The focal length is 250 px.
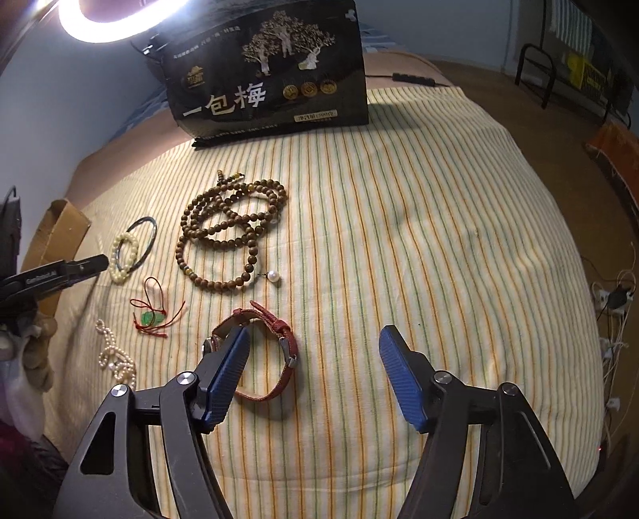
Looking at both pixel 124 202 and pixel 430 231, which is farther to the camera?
pixel 124 202

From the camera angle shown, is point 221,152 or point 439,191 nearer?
point 439,191

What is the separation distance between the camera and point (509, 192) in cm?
17.0

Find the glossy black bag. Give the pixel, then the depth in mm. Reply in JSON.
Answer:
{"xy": [271, 72], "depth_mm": 195}

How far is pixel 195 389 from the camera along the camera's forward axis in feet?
0.22

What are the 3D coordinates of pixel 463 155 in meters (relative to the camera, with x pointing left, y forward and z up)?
(-0.148, 0.194, 0.108)

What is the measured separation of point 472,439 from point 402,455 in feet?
0.16

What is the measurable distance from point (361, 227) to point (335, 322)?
0.07m

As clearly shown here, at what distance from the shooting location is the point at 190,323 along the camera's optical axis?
0.557 ft

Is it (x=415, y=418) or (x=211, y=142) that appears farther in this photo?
(x=211, y=142)

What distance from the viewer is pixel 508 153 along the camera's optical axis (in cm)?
19.1

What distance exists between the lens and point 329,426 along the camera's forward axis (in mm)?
124

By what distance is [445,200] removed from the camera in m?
0.18

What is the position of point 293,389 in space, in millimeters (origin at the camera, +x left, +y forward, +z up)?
(13, 139, -78)

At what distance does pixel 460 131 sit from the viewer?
8.19 inches

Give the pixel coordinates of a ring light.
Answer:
(121, 24)

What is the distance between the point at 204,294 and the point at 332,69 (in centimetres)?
23.8

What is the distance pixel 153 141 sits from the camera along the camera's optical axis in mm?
354

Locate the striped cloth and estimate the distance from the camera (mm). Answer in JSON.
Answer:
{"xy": [439, 239], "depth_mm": 165}

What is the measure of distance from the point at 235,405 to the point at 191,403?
9.3 centimetres
